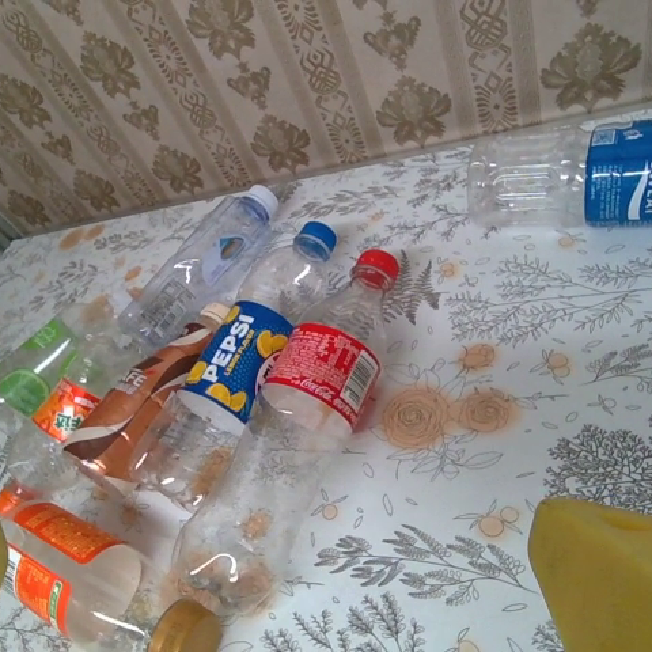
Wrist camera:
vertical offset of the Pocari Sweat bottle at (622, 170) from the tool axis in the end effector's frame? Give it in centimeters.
Go 2.4 cm up.

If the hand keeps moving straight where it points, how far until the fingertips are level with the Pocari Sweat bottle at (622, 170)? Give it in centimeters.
Approximately 24.4 cm.

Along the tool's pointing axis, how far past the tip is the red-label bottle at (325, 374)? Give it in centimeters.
About 19.8 cm along the axis.

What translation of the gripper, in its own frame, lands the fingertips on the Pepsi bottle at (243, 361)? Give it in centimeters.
The fingertips will meet the Pepsi bottle at (243, 361) after a gripper-frame move of 1.0 cm left, 9.7 cm down and 23.5 cm forward.

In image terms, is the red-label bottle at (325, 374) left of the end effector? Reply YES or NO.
NO

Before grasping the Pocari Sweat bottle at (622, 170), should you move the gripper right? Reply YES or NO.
YES

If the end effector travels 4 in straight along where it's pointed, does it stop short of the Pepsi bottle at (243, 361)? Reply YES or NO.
YES

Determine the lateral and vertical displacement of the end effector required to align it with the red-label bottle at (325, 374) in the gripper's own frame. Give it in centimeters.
The gripper should go 3.8 cm right and 8.4 cm down.

